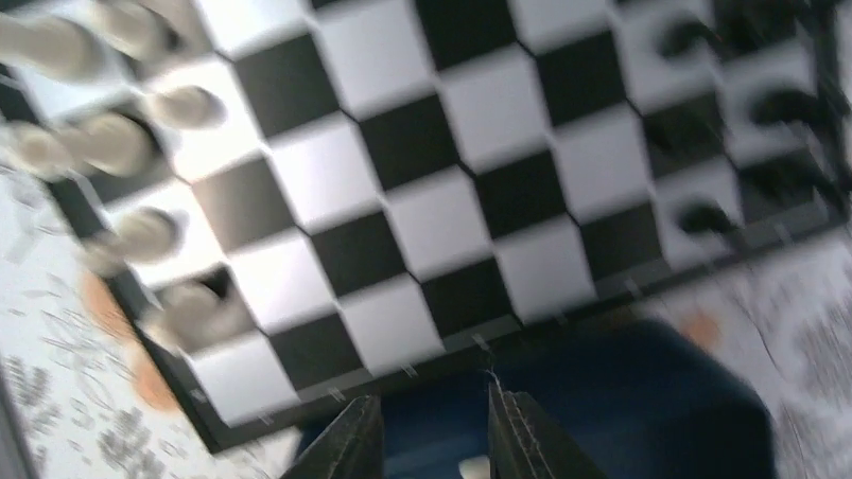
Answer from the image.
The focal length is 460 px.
Ignoring sideways offset, the board @ (452, 166) is ahead of the fingertips along the gripper's pointing direction by 9.1 cm.
Ignoring sideways offset, the white pawn @ (126, 23) is ahead of the fingertips along the gripper's pointing direction by 8.0 cm.
The horizontal offset in the image from the tool tip to the board @ (452, 166) is 0.1 cm right.
To be aimed dead at the white pawn @ (126, 23), I should move in my camera view up.
